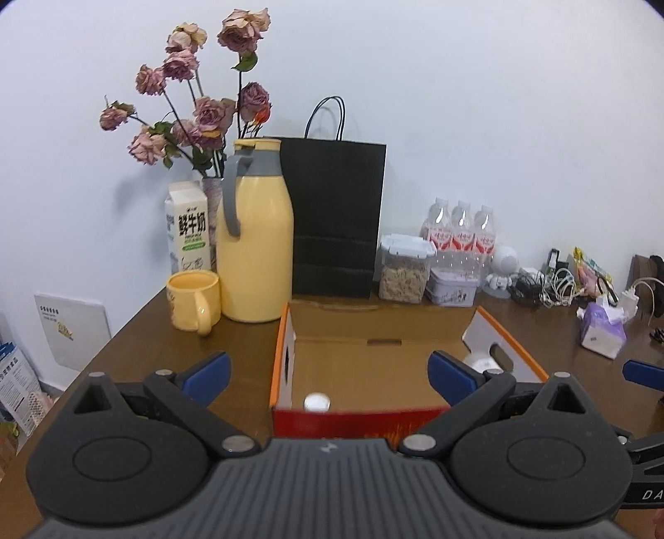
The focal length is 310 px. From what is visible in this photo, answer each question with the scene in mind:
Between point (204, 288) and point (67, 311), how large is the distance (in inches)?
32.51

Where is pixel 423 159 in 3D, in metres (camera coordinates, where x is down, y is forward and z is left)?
(-0.281, 0.678, -0.221)

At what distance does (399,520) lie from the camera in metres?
0.038

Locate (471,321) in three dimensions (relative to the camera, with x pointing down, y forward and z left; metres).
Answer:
(0.078, 0.500, -0.246)

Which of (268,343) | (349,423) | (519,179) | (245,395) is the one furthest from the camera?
(519,179)

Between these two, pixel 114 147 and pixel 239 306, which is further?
pixel 114 147

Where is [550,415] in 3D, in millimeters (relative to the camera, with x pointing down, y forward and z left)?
(36, 59, -57)

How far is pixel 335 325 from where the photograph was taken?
0.483 meters

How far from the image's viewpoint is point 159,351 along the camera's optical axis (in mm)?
419

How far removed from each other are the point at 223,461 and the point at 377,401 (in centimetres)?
35.5

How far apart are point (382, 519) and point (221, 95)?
79.5 centimetres

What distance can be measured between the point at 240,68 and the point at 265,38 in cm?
30.8

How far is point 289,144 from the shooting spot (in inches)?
22.70

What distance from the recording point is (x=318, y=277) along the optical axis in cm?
65.8

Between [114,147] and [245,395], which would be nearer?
[245,395]

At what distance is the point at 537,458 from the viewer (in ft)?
0.151

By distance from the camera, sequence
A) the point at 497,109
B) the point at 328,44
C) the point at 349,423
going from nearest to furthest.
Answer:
the point at 349,423, the point at 328,44, the point at 497,109

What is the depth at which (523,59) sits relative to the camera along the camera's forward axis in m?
0.561

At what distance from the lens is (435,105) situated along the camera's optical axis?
2.062 ft

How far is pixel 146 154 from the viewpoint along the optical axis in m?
0.446

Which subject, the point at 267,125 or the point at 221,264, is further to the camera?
the point at 267,125

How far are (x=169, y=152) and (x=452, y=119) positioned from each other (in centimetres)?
63.8

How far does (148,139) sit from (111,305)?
627mm
